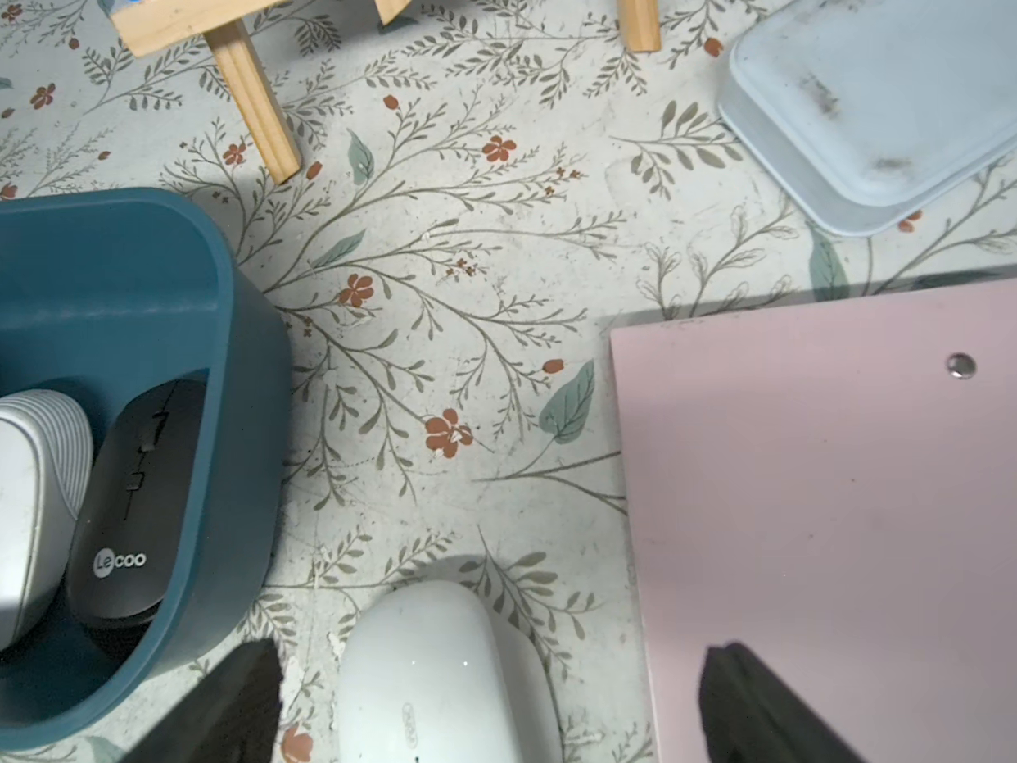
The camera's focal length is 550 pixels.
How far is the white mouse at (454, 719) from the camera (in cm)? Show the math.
Actual span ≈ 7.1 cm
Edges: (335, 719), (557, 719)
Span in the image = 557 - 335 = 222 px
Distance from the camera = focal length · actual span / span in the image = 550 · 7.1 / 222 = 17.6 cm
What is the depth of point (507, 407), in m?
0.222
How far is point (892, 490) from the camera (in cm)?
17.5
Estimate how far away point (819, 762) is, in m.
0.064
